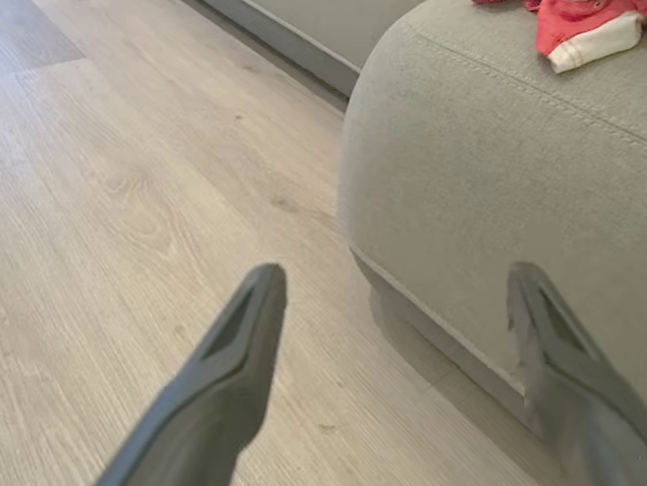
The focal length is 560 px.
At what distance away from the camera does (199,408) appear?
0.260 ft

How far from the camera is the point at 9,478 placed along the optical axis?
0.516 meters

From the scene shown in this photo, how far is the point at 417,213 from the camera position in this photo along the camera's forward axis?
45.2 centimetres

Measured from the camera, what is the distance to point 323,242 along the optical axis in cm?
73.5

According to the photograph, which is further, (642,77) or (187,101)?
(187,101)

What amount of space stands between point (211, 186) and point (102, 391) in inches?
13.09

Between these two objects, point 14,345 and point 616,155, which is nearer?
point 616,155

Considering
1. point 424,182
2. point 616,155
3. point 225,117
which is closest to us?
point 616,155

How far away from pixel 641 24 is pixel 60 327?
24.29 inches

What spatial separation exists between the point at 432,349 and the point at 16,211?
0.559 metres

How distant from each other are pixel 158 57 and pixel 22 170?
39.5 centimetres

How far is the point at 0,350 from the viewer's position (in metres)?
0.614

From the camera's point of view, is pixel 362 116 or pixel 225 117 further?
pixel 225 117

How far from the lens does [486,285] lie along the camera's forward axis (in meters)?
0.416

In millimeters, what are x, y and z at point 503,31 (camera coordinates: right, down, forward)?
(131, -156, 389)

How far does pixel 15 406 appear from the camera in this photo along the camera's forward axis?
0.567 meters

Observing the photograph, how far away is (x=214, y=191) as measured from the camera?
31.94 inches

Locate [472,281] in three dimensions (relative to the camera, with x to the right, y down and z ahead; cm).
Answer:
(11.5, 3.0, 42.7)

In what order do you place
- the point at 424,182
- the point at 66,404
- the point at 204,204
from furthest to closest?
the point at 204,204 > the point at 66,404 > the point at 424,182

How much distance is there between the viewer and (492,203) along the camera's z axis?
0.382m

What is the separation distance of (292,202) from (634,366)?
1.776 feet

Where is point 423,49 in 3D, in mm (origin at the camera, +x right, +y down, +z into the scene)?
(76, -151, 422)

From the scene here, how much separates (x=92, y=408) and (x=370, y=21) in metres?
0.593
